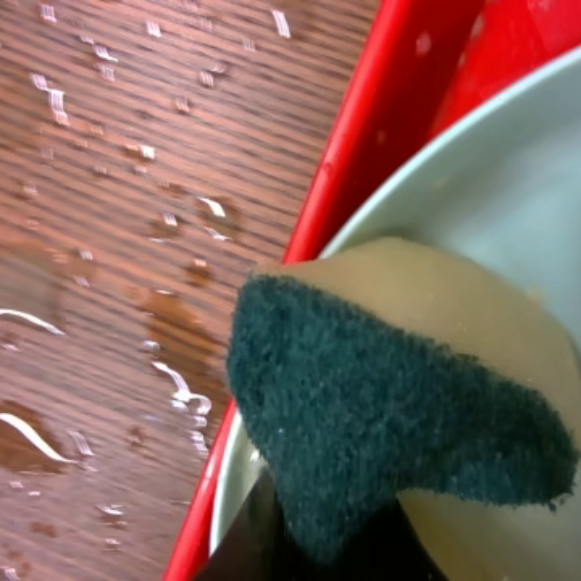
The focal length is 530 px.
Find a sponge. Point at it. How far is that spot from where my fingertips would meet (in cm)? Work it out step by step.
Where the fingertips would meet: at (320, 478), depth ~ 9.5 cm
Sponge: at (405, 372), depth ~ 6.0 cm
Forward = object depth - fingertip depth = 6.0 - 9.5 = -3.5 cm
Right of the fingertips ~ 1.0 cm
Down from the fingertips ~ -2.5 cm
Distance = sqrt(forward**2 + right**2 + down**2) = sqrt((-3.5)**2 + 1.0**2 + (-2.5)**2) = 4.4 cm
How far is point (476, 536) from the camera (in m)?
0.092
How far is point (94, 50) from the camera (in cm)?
10.3
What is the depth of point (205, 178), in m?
0.102
